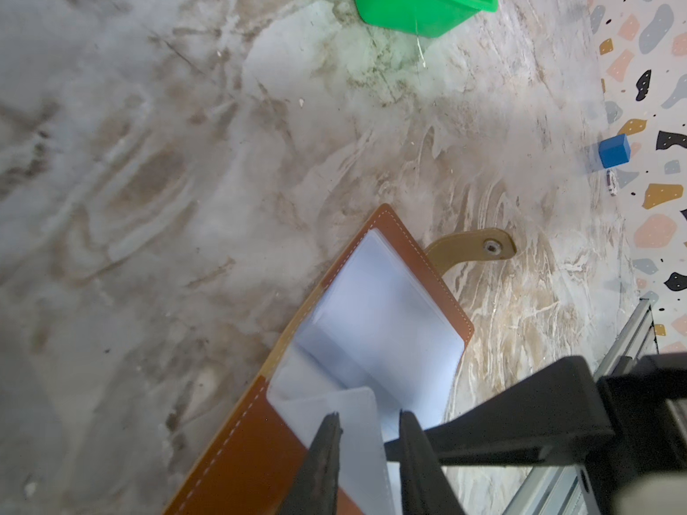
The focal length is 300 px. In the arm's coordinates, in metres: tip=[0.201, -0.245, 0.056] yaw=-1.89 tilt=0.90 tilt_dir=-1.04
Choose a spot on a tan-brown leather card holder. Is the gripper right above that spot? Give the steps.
Tan-brown leather card holder: at (244, 454)
Spot straight below the gripper: (369, 428)
Offset right in the picture ≈ -0.025 m
Offset up in the picture ≈ -0.014 m
Picture right, in the arm's axes = (cos(yaw), sin(yaw)) = (cos(-1.89), sin(-1.89)) = (-0.314, -0.949)
Picture up, in the arm's axes = (-sin(yaw), cos(yaw)) = (0.949, -0.314)
Move = offset right × picture right + offset up × picture up = -0.025 × (-0.314, -0.949) + (-0.014) × (0.949, -0.314) = (-0.005, 0.028) m
Goal = tip + move = (0.201, -0.245) + (-0.005, 0.028) = (0.196, -0.217) m
Length of the move = √((-0.005)² + 0.028²) = 0.028 m
Lined up (within 0.02 m)? 0.028 ≥ 0.02, so no
